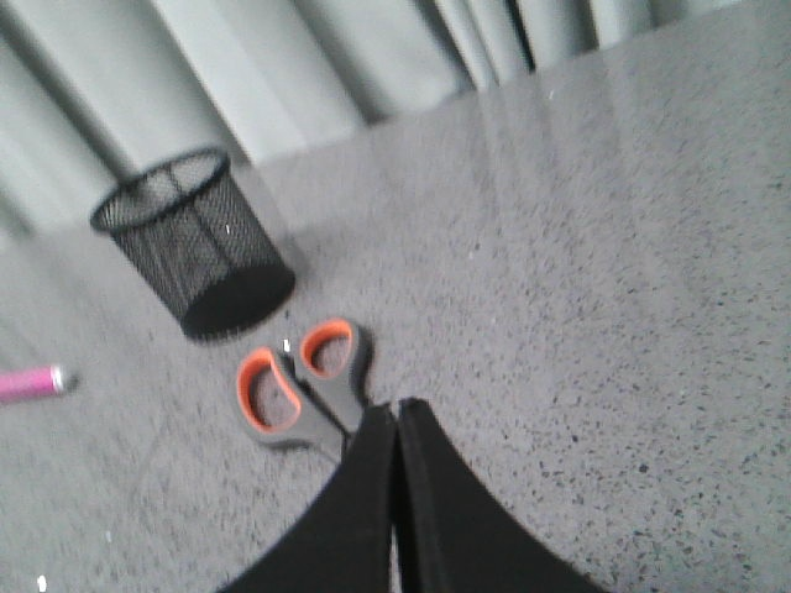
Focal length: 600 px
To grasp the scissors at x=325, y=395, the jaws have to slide left.
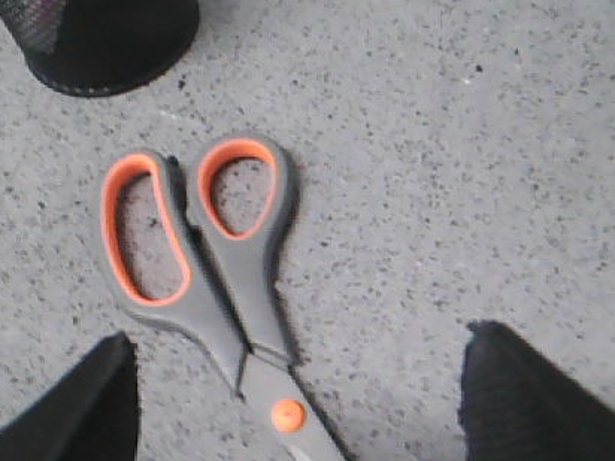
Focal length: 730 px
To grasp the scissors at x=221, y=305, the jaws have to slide left.
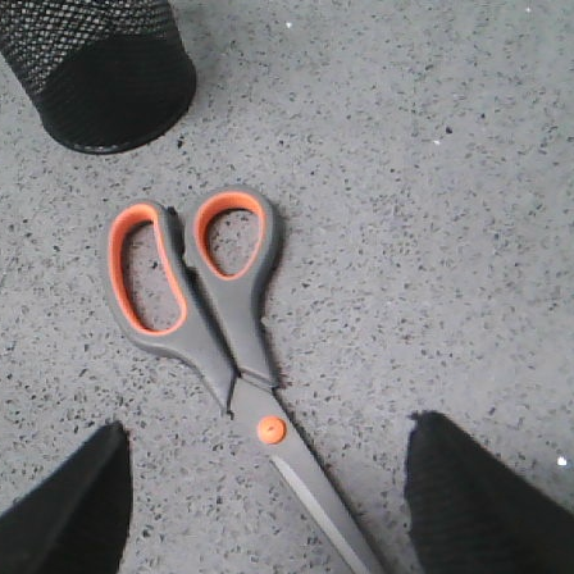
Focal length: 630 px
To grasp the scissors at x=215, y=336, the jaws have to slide left.
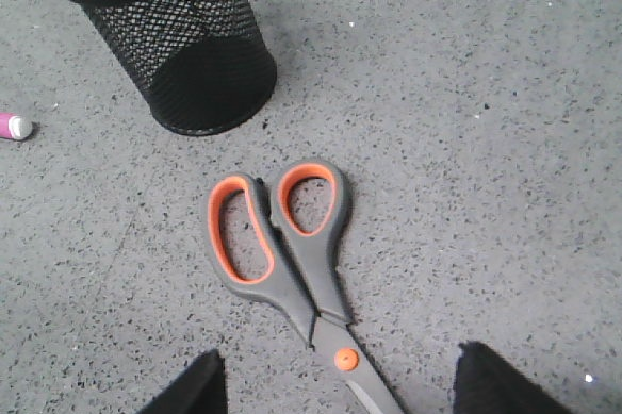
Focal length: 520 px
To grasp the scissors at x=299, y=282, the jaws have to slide left.
